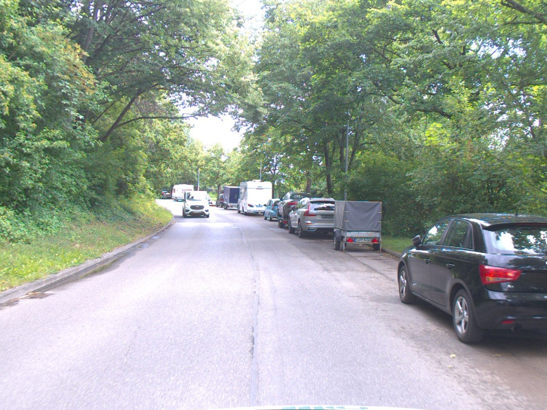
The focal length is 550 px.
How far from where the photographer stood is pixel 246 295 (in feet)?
30.2

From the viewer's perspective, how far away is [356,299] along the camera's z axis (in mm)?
8916

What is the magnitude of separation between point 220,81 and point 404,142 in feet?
33.0

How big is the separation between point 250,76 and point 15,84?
11.1 metres

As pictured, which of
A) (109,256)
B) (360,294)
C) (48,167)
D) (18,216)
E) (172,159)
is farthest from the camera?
(172,159)

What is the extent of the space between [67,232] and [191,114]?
16065mm

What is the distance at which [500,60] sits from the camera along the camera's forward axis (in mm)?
10706

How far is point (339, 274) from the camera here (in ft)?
39.1

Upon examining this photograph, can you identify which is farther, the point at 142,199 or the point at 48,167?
the point at 142,199

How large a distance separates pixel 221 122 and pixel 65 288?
18424 mm

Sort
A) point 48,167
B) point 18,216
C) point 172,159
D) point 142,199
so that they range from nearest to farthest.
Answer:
point 48,167, point 18,216, point 142,199, point 172,159

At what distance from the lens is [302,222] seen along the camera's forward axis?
905 inches

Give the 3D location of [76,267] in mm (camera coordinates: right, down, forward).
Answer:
(-4157, 1253, 11872)

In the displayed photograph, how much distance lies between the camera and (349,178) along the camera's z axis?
24.1 m

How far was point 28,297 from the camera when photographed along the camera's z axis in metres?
8.96

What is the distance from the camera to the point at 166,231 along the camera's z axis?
1014 inches

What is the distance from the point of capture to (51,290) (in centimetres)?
969

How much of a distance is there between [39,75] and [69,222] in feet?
21.2

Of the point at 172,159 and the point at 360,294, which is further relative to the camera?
the point at 172,159

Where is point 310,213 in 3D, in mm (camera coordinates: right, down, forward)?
(1525, 331, 22647)

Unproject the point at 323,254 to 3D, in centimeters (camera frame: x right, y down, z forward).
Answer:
(151, 139, 1639)

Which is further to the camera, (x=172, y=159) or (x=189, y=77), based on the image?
(x=172, y=159)

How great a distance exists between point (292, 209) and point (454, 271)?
21.9 meters
